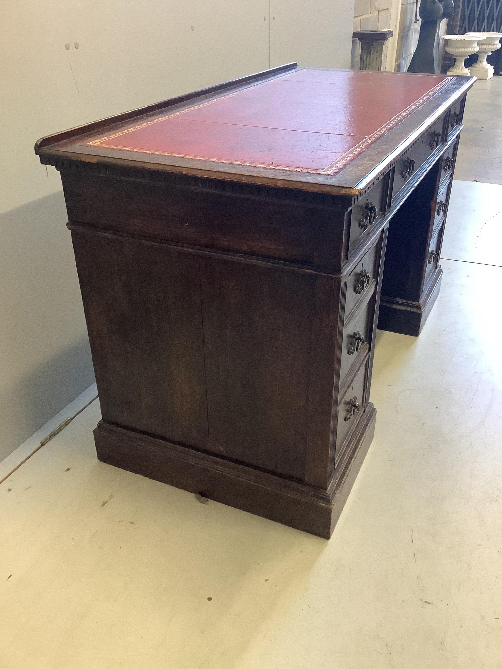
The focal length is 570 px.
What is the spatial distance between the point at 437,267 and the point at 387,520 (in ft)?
5.02

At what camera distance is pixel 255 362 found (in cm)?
150

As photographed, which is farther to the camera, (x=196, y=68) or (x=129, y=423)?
(x=196, y=68)

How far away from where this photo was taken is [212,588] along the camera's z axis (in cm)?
148

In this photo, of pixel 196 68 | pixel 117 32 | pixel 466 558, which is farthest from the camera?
pixel 196 68

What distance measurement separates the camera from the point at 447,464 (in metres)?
1.88

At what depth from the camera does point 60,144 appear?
1.46 m

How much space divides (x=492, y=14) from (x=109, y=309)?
10.9 meters

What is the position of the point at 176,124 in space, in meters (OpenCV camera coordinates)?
(-0.22, -0.61, 1.67)

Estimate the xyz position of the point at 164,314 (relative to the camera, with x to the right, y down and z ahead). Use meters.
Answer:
(-0.23, -0.06, 1.55)

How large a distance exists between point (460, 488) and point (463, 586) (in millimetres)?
368

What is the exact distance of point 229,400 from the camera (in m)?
1.59

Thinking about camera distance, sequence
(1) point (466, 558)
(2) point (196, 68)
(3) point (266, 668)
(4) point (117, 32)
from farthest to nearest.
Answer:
(2) point (196, 68)
(4) point (117, 32)
(1) point (466, 558)
(3) point (266, 668)

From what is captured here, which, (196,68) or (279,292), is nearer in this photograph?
(279,292)

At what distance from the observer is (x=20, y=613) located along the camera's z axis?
4.65ft

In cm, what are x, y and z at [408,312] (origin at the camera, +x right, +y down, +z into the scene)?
(71, -10, 256)

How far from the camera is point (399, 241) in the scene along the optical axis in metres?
2.45

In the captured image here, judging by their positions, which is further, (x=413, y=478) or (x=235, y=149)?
(x=413, y=478)

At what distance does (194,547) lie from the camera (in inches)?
62.7

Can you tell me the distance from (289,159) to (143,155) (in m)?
0.35

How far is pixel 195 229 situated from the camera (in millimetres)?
1372

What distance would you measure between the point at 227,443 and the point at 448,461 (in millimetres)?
766

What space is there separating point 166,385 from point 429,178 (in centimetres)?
141
